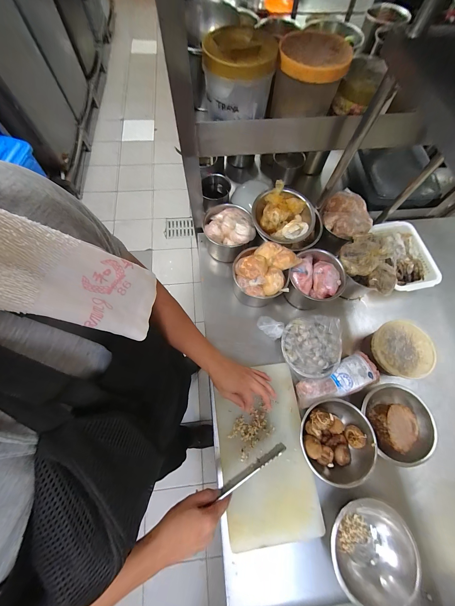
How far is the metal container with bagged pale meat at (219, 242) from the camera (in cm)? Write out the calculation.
Edges: (229, 203), (229, 263)
Real size ≈ 18.2 cm
Size in pixels = 263 - 203 = 60 px
Focal length ≈ 220 px
Depth = focal length × real size / size in pixels = 220 × 18.2 / 60 = 66.7 cm
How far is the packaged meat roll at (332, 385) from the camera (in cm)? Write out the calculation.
Edges: (298, 402), (373, 363)
Real size ≈ 21.8 cm
Size in pixels = √((373 - 298)² + (402 - 363)²) = 85 px
Depth = focal length × real size / size in pixels = 220 × 21.8 / 85 = 56.4 cm
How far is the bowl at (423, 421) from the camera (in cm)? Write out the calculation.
Edges: (383, 383), (417, 466)
Real size ≈ 22.0 cm
Size in pixels = √((417 - 383)² + (466 - 383)²) = 90 px
Depth = focal length × real size / size in pixels = 220 × 22.0 / 90 = 53.8 cm
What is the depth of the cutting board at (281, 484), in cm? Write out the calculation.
Edges: (256, 366), (290, 542)
Real size ≈ 43.0 cm
Size in pixels = √((290 - 256)² + (542 - 366)²) = 179 px
Depth = focal length × real size / size in pixels = 220 × 43.0 / 179 = 52.8 cm
